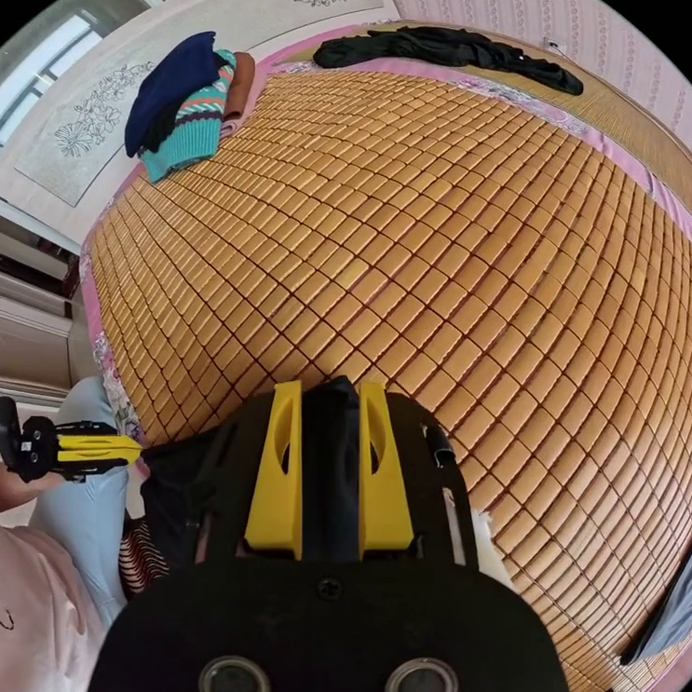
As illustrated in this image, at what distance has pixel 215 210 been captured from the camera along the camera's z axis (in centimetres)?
37.0

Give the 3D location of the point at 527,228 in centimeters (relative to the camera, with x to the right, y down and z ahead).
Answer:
(20.2, -13.6, 24.0)

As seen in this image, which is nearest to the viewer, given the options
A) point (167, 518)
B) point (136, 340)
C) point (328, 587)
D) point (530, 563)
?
point (328, 587)

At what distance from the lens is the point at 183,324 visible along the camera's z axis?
1.019 feet

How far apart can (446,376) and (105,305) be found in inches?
24.56

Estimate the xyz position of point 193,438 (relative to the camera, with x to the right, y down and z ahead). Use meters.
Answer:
(-0.174, 0.101, 0.252)

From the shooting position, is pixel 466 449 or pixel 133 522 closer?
pixel 466 449

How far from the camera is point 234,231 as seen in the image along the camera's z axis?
334 mm

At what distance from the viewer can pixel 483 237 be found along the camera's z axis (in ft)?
0.83

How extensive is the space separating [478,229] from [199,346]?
13.76 inches

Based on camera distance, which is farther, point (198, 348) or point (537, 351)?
point (198, 348)

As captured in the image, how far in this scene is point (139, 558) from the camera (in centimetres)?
28.5

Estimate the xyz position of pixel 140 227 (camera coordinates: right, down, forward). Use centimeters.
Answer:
(-44.5, -28.1, 44.2)

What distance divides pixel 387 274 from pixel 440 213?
0.332ft

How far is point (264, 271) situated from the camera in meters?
0.30

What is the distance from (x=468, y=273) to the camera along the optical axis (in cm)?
24.5

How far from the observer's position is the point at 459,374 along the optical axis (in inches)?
8.71

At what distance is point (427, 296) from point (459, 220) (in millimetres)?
105

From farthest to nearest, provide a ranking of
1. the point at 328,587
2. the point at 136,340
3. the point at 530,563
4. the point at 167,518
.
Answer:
the point at 136,340
the point at 167,518
the point at 530,563
the point at 328,587

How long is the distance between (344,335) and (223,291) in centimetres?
17.1

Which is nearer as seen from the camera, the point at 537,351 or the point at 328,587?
the point at 328,587

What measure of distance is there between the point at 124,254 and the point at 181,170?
0.771 ft

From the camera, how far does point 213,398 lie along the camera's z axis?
26.7 cm
